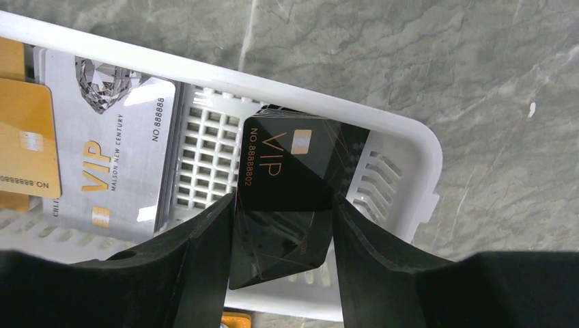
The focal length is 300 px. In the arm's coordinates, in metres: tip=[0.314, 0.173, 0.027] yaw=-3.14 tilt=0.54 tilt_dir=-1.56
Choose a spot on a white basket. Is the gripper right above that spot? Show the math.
White basket: pixel (390, 193)
Where the gripper would land: (283, 199)
Offset right in the image ≈ 0.054 m
Offset up in the image ≈ 0.003 m
Image right, in the arm's axes = (cos(yaw), sin(yaw)) = (cos(-3.14), sin(-3.14)) = (-1.000, -0.002)
Image up, in the arm's axes = (-sin(yaw), cos(yaw)) = (0.002, -1.000)
Move = offset right * image right + offset up * image up = 0.054 * (-1.000, -0.002) + 0.003 * (0.002, -1.000) = (-0.054, -0.003) m
Target = tip + move = (0.314, 0.173) + (-0.054, -0.003) = (0.260, 0.170) m
Distance to move = sqrt((-0.054)^2 + (-0.003)^2) = 0.054 m
Lined up (within 0.02 m)? 0.054 >= 0.02, so no
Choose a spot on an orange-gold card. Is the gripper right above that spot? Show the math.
Orange-gold card: pixel (29, 167)
Where the gripper would land: (283, 199)
Offset right in the image ≈ -0.119 m
Offset up in the image ≈ 0.020 m
Image right, in the arm's axes = (cos(yaw), sin(yaw)) = (cos(-3.14), sin(-3.14)) = (-1.000, -0.002)
Image up, in the arm's axes = (-sin(yaw), cos(yaw)) = (0.002, -1.000)
Move = offset right * image right + offset up * image up = -0.119 * (-1.000, -0.002) + 0.020 * (0.002, -1.000) = (0.119, -0.020) m
Target = tip + move = (0.314, 0.173) + (0.119, -0.020) = (0.433, 0.153) m
Distance to move = sqrt(0.119^2 + (-0.020)^2) = 0.121 m
Lined up (within 0.02 m)? 0.121 >= 0.02, so no
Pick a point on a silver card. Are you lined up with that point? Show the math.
Silver card: pixel (113, 102)
Where the gripper would land: (283, 199)
Offset right in the image ≈ -0.074 m
Offset up in the image ≈ 0.050 m
Image right, in the arm's axes = (cos(yaw), sin(yaw)) = (cos(-3.14), sin(-3.14)) = (-1.000, -0.002)
Image up, in the arm's axes = (-sin(yaw), cos(yaw)) = (0.002, -1.000)
Move = offset right * image right + offset up * image up = -0.074 * (-1.000, -0.002) + 0.050 * (0.002, -1.000) = (0.074, -0.050) m
Target = tip + move = (0.314, 0.173) + (0.074, -0.050) = (0.388, 0.123) m
Distance to move = sqrt(0.074^2 + (-0.050)^2) = 0.089 m
Lined up (within 0.02 m)? 0.089 >= 0.02, so no
